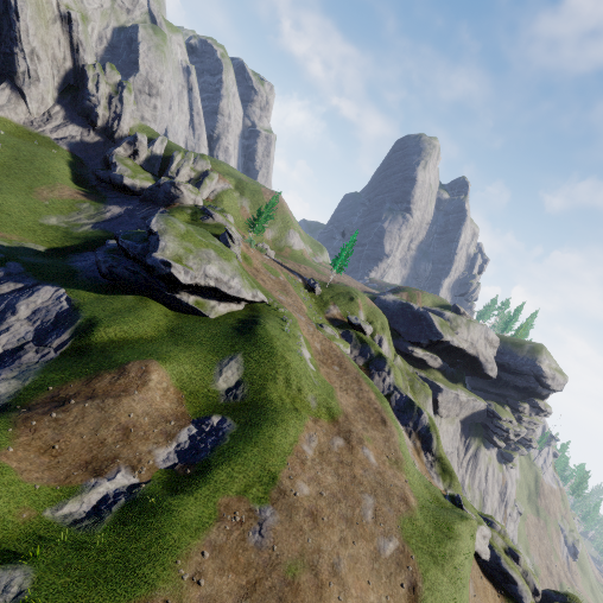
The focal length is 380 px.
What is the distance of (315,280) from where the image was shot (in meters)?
63.6

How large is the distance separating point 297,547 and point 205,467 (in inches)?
259

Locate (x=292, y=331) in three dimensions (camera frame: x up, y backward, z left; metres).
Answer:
(-3.12, -37.61, 0.83)

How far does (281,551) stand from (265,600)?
246cm

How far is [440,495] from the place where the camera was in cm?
3110

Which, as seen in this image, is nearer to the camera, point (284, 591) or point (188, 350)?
point (284, 591)

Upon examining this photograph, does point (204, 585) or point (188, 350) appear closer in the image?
point (204, 585)

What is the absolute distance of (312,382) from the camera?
32436 millimetres

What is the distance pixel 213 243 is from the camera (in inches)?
1536

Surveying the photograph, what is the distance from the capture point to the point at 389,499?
24887mm

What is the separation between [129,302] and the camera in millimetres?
33787

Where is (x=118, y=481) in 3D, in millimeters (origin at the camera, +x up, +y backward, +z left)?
(-9233, -18923, 9346)

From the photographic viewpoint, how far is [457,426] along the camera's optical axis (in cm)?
7073

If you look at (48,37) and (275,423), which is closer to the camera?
(275,423)

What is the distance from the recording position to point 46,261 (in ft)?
124

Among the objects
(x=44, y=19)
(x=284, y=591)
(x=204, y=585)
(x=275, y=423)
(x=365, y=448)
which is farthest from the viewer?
(x=44, y=19)

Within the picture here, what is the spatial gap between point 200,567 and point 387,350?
1964 inches

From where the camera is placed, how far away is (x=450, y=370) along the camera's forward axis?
74.3 m

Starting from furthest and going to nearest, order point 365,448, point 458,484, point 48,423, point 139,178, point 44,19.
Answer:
1. point 44,19
2. point 139,178
3. point 458,484
4. point 365,448
5. point 48,423

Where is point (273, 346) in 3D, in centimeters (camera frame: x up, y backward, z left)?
(-390, -3228, 234)

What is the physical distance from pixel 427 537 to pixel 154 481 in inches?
677

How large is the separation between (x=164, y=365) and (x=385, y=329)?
43.9 m

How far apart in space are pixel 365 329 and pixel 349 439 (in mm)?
27542
